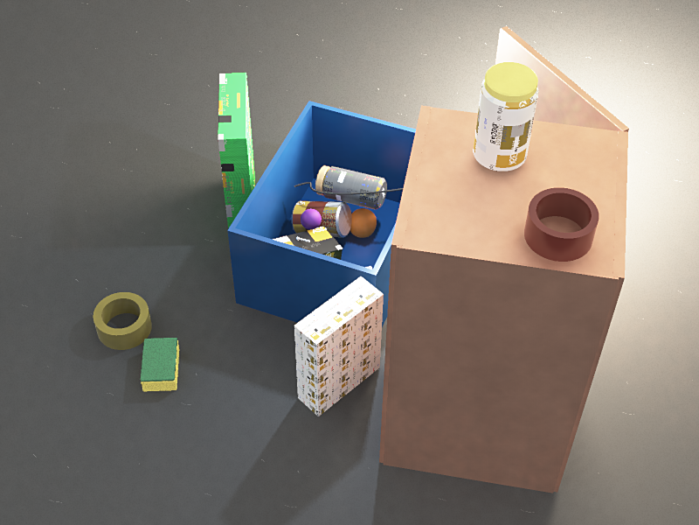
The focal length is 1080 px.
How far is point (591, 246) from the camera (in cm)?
151.3
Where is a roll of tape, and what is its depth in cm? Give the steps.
Location: (120, 307)
Endpoints: (115, 293), (130, 348)
Size in pixels = √((130 − 115)² + (348 − 293)²) = 57 px
True size ≈ 11.8 cm
Distance = focal length × true size / size in pixels = 1080 × 11.8 / 57 = 223.6 cm
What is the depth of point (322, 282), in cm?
204.2
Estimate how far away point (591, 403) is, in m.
2.050
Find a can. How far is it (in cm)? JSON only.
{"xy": [329, 216], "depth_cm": 222.6}
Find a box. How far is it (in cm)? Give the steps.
Location: (235, 143)
Endpoints: (219, 151), (252, 149)
Size in pixels = √((252 − 219)² + (151 − 149)²) = 33 px
True size ≈ 6.5 cm
Distance = focal length × true size / size in pixels = 1080 × 6.5 / 33 = 212.7 cm
